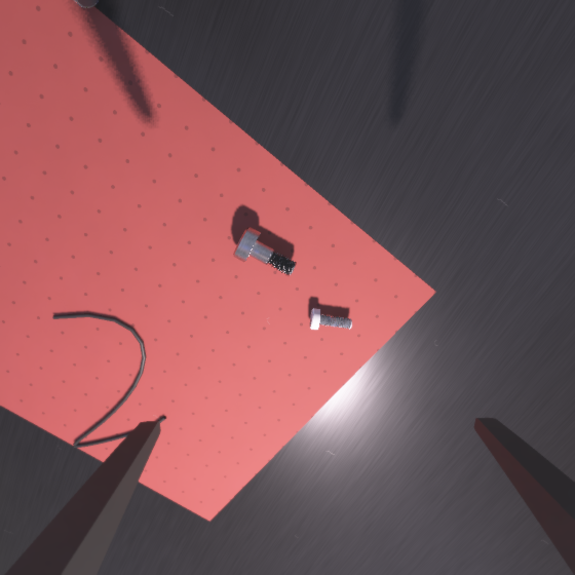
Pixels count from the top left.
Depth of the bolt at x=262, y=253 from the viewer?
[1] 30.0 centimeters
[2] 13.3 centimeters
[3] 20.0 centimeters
[3] 20.0 centimeters
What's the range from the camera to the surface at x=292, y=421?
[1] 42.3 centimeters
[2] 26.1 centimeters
[2] 26.1 centimeters
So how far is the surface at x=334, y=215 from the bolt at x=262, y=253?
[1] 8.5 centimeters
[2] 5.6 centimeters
[2] 5.6 centimeters
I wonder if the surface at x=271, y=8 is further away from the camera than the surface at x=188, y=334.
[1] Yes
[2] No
[2] No
